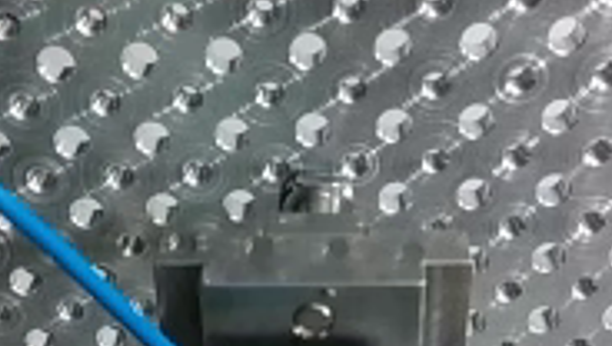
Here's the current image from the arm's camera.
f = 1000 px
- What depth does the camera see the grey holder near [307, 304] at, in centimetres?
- 11.9 centimetres
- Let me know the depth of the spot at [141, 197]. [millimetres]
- 256 millimetres
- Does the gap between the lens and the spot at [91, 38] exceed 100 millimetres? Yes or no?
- yes
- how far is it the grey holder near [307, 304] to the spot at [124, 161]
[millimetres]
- 141 millimetres
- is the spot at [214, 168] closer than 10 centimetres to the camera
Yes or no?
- no
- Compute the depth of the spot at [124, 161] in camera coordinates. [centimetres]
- 25.2 centimetres
